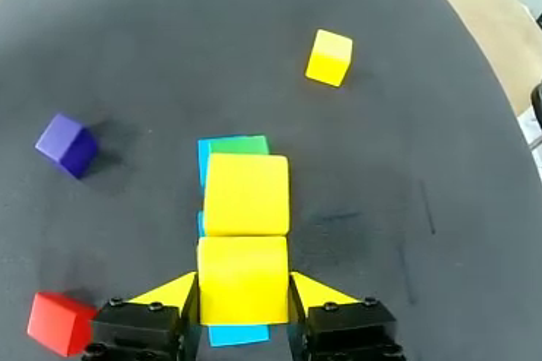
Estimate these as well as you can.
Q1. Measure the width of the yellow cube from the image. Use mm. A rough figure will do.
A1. 28 mm

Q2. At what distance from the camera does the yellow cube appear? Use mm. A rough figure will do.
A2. 90 mm

